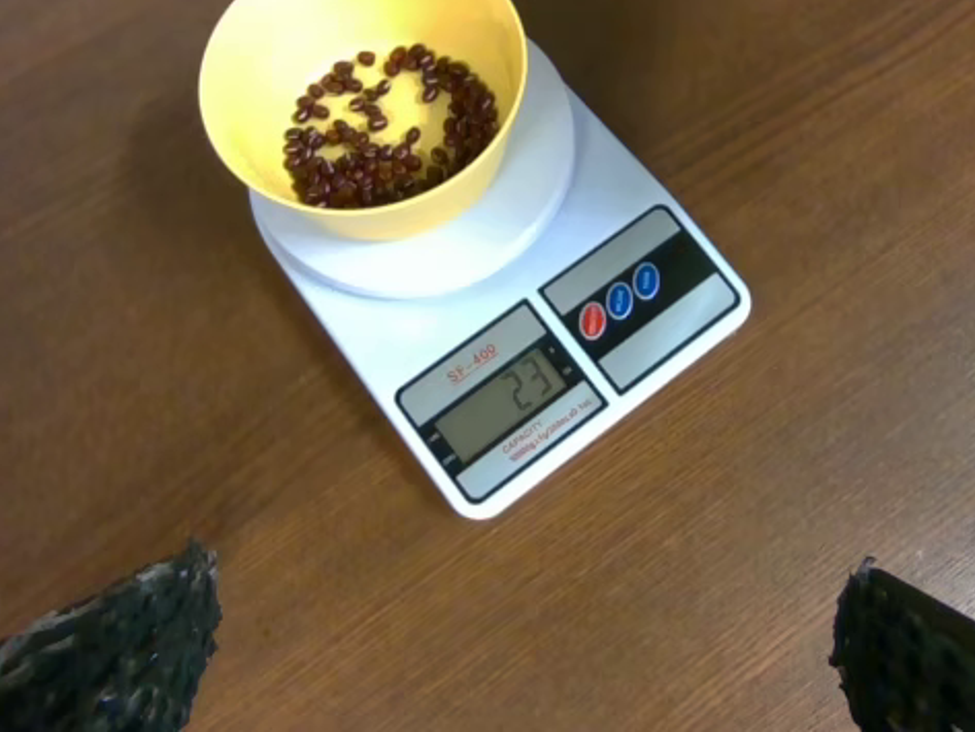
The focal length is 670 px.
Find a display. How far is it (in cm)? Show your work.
Pixel: (524, 384)
Edges: (449, 442), (552, 366)
Apparent span = sqrt((552 - 449)^2 + (442 - 366)^2) = 128 px
True span ≈ 5.2 cm
Distance from the camera = focal length * true span / apparent span = 670 * 5.2 / 128 = 27.2 cm
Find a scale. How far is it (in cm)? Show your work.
Pixel: (516, 320)
Edges: (354, 369), (634, 159)
Apparent span = sqrt((634 - 354)^2 + (369 - 159)^2) = 350 px
True span ≈ 15.1 cm
Distance from the camera = focal length * true span / apparent span = 670 * 15.1 / 350 = 28.9 cm
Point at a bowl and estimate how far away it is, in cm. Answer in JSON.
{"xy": [285, 31], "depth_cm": 26.7}
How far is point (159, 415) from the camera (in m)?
0.292
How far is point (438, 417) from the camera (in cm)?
26.8
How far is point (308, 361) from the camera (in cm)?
29.7
